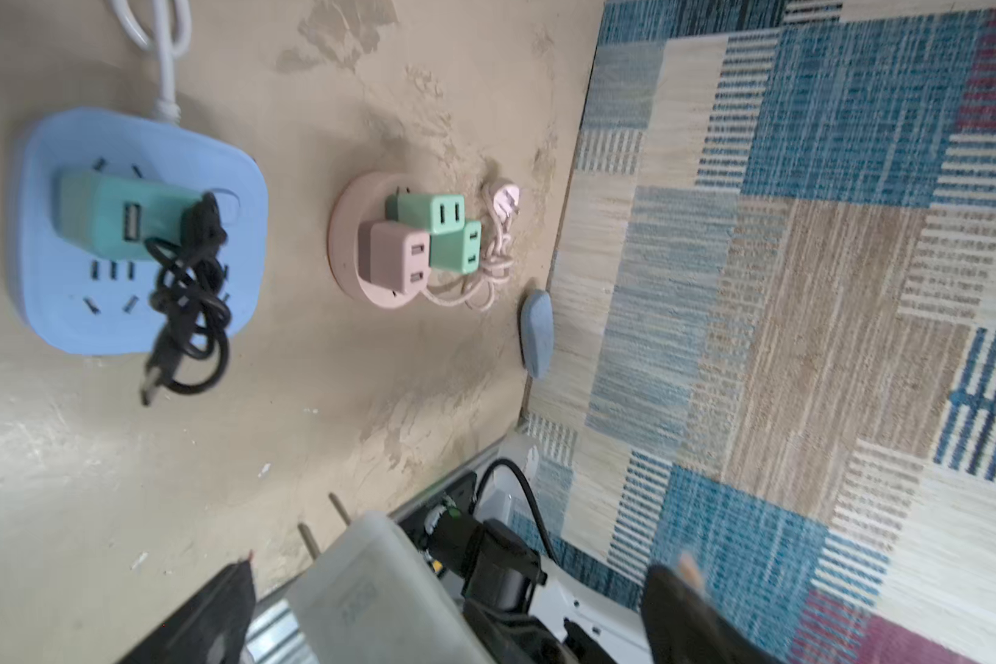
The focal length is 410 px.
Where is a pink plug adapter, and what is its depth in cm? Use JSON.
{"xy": [393, 244], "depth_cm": 29.6}
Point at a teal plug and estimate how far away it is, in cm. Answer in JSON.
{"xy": [116, 211], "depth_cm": 16.6}
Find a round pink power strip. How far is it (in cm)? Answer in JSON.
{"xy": [360, 204], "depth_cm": 30.4}
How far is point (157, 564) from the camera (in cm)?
26.5
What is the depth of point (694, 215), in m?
0.63
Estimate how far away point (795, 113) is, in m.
0.56
